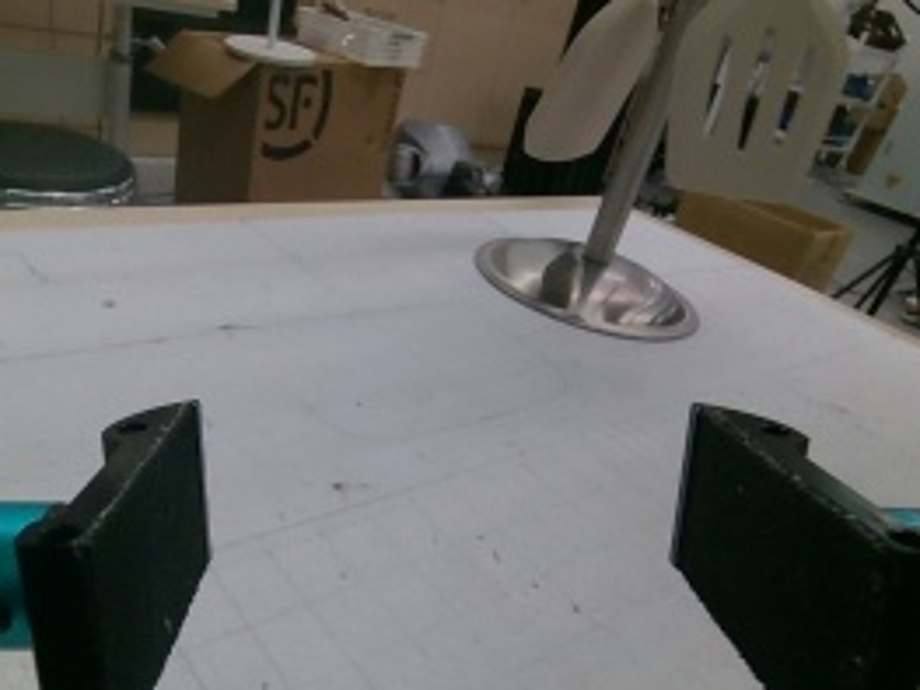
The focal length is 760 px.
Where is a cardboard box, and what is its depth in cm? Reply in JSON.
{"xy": [285, 127], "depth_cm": 177.8}
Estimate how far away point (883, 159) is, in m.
3.96
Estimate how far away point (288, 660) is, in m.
0.20
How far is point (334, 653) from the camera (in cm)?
20.9
